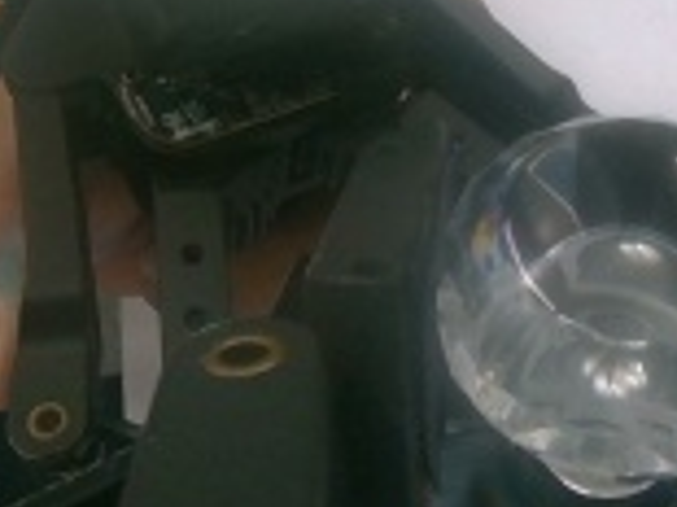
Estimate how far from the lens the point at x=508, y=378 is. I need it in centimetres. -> 8 cm
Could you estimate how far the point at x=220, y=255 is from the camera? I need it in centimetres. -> 15 cm
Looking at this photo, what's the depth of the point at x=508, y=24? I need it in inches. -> 16 in
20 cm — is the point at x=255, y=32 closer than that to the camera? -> yes
